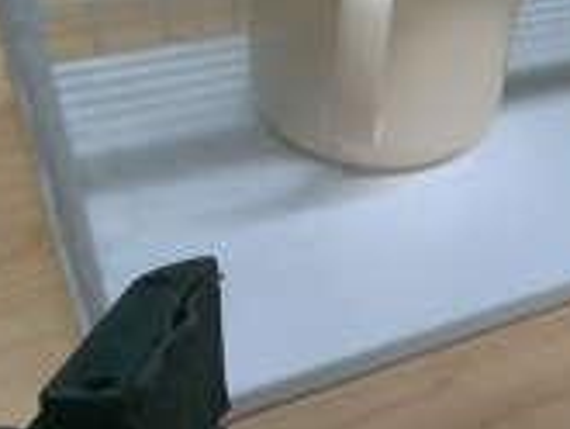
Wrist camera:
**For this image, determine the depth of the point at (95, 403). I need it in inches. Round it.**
3 inches.

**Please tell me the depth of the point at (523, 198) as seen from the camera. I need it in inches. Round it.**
9 inches.

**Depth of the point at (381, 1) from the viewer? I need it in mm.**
171 millimeters.

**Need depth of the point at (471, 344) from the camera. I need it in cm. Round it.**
21 centimeters.

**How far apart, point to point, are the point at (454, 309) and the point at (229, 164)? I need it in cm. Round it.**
8 centimeters.

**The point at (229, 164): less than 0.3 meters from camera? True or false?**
True.

